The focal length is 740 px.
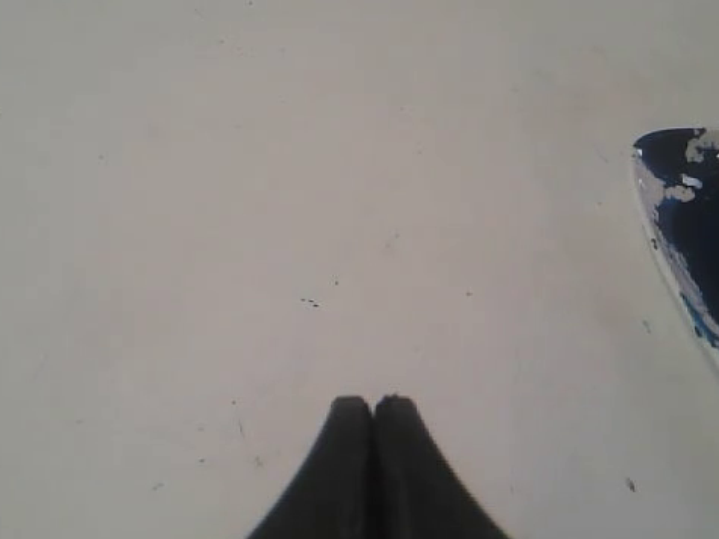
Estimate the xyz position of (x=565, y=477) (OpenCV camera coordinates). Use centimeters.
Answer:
(7.1, 7.2, 26.0)

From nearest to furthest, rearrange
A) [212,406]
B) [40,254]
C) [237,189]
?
[212,406], [40,254], [237,189]

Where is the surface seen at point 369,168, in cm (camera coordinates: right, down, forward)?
(0.5, -5.4, 39.3)

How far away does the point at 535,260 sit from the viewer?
0.34 metres

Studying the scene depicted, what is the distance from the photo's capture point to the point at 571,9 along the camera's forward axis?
52.0 cm

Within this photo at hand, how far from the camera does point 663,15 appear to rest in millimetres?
508

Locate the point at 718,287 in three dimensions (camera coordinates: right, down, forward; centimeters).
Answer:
(15.0, 0.8, 31.4)

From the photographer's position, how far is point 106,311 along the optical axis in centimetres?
32.4

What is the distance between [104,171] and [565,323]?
0.25 meters

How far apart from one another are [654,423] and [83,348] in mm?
225

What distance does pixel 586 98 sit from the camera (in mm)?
436

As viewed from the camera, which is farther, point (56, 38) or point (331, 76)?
point (56, 38)

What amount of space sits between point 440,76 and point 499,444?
26.5cm

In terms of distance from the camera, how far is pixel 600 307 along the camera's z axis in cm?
31.6

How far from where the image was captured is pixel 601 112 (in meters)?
0.42

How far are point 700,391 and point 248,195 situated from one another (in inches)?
8.85

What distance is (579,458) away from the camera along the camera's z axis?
0.870ft

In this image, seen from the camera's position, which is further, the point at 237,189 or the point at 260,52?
the point at 260,52

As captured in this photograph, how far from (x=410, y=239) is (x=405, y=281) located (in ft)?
0.10

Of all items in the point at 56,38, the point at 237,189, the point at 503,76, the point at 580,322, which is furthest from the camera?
the point at 56,38

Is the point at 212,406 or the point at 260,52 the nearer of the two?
the point at 212,406

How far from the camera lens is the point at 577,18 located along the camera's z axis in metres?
0.51

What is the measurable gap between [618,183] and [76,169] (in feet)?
0.93
